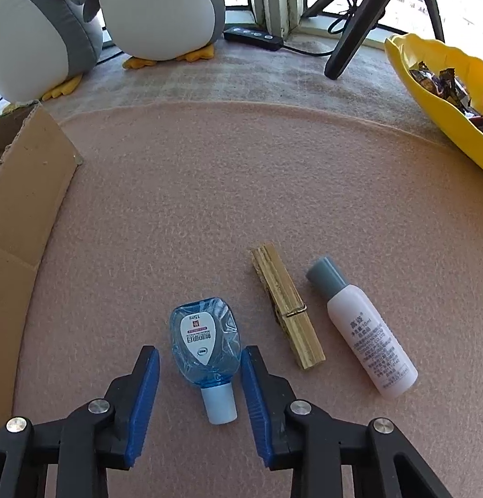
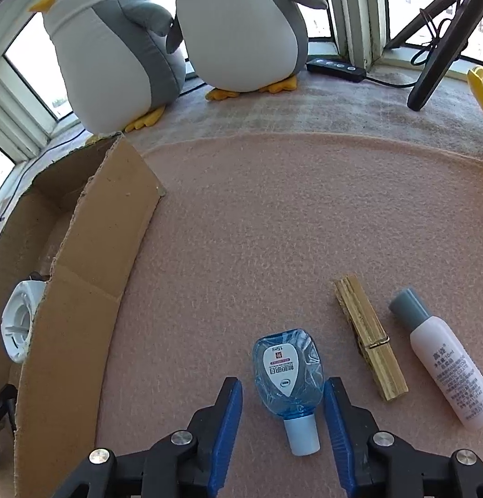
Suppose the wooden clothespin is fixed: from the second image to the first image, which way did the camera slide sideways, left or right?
right

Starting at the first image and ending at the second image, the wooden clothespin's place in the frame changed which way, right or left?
right

